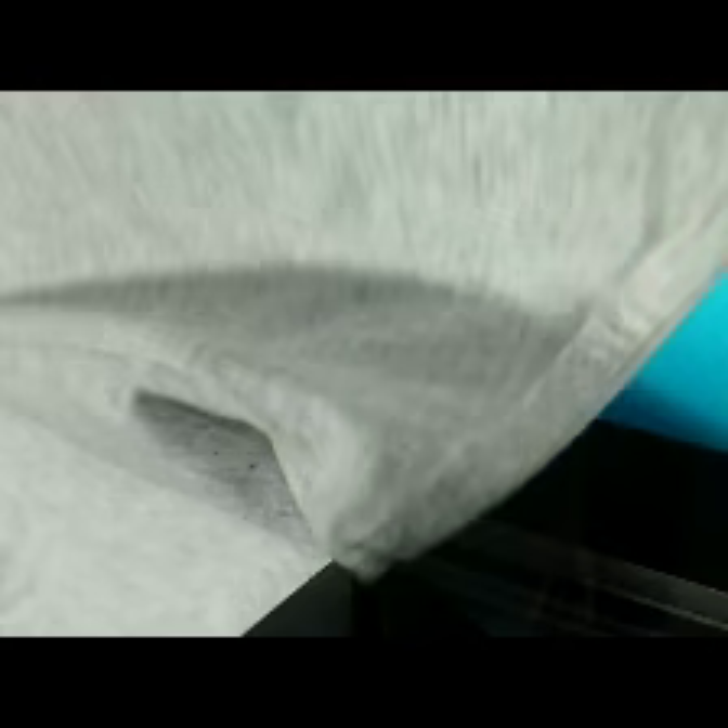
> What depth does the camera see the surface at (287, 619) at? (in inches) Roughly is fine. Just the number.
6
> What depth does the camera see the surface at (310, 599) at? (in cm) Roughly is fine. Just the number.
15
